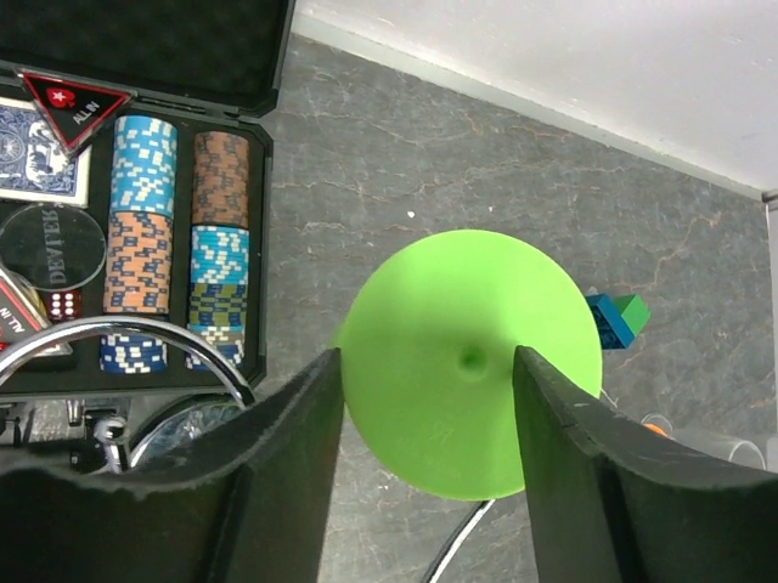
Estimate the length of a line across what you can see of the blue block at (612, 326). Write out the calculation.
Physical size ≈ 6.4 cm
Endpoints: (602, 294), (620, 348)
Size in pixels = √((620 - 602)² + (348 - 294)²) = 57 px
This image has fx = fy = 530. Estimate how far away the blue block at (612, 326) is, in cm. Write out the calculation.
Distance = focal length × physical size / size in pixels = 530 × 6.4 / 57 = 59.5 cm
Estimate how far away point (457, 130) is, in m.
0.566
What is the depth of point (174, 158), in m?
0.372
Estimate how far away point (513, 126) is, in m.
0.604
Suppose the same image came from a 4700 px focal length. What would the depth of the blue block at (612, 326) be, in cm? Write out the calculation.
Distance = focal length × physical size / size in pixels = 4700 × 6.4 / 57 = 527.7 cm
